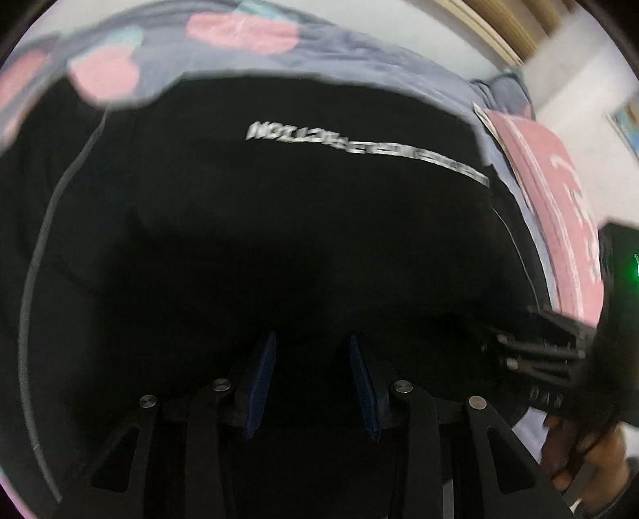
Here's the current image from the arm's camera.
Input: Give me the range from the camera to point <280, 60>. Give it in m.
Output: 0.278 metres
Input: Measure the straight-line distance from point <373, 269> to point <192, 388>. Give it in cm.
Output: 10.3 centimetres
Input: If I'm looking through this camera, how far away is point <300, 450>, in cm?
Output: 9.2 centimetres
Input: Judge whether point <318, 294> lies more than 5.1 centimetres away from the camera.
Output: yes
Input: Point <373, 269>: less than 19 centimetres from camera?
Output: yes
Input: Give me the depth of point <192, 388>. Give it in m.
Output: 0.091 metres
